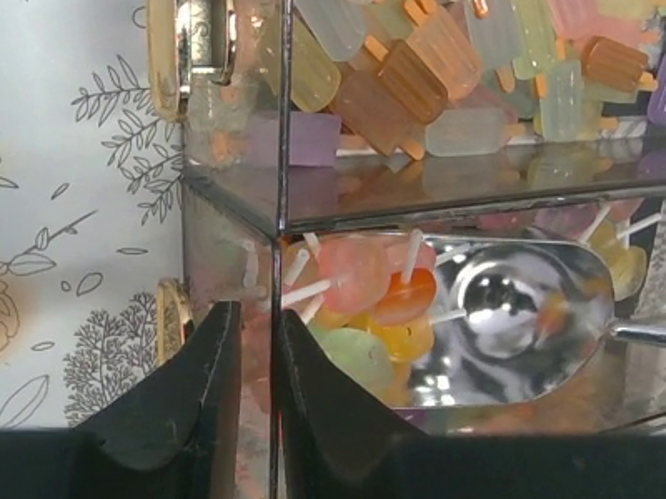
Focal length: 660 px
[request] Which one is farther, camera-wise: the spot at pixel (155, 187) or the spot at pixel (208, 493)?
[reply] the spot at pixel (155, 187)
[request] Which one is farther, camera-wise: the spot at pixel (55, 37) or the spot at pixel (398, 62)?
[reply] the spot at pixel (398, 62)
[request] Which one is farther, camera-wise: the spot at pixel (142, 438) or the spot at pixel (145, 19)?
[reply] the spot at pixel (145, 19)
